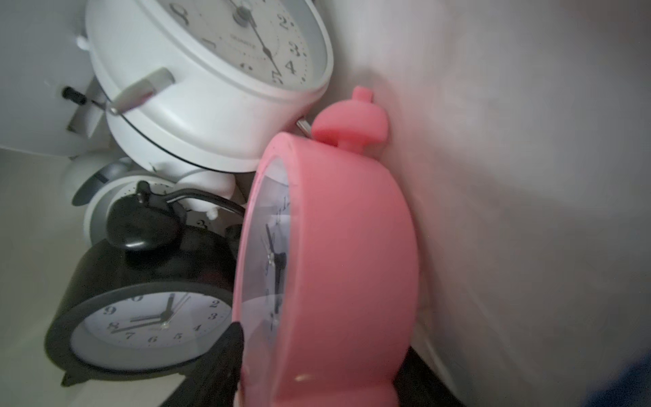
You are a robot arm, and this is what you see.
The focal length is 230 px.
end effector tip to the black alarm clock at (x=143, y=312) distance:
5.0 in
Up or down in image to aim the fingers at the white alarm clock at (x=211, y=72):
Up
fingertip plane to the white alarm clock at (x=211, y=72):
1.6 in
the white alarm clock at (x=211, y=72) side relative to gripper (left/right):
Left
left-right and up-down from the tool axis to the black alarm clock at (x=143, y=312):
Left 4.5 in, then down 1.5 in
